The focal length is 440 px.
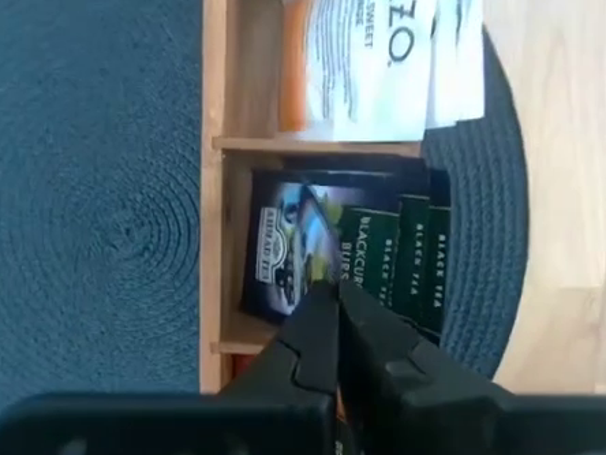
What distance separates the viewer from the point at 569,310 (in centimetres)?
21.5

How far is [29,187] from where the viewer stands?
0.665 ft

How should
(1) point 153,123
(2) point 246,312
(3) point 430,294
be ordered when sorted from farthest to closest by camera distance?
(1) point 153,123 > (2) point 246,312 > (3) point 430,294

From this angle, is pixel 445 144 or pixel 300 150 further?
pixel 445 144

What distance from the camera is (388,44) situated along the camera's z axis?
0.137 m

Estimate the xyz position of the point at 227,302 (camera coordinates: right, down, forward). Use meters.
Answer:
(-0.028, 0.028, 0.162)

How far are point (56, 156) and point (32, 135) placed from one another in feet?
0.049

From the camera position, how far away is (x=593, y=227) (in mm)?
212

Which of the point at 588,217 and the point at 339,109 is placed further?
the point at 588,217

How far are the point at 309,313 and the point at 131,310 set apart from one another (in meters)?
0.150

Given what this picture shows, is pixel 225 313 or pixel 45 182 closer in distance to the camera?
pixel 225 313

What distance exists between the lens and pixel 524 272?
8.38 inches

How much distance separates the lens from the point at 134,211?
8.06 inches

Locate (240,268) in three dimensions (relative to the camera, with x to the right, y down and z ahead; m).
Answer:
(-0.024, 0.016, 0.168)

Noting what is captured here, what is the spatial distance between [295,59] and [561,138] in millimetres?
129

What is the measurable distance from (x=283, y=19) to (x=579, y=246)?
0.169 meters

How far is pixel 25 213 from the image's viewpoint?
0.669 ft

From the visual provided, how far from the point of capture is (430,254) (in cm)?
13.9

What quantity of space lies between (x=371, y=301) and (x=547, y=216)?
154 millimetres

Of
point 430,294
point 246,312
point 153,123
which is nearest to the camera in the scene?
point 430,294

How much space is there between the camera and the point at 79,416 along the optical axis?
0.109 feet

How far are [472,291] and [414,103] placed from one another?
116mm

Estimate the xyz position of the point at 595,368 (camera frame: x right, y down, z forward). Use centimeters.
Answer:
(14.2, 6.8, 21.8)
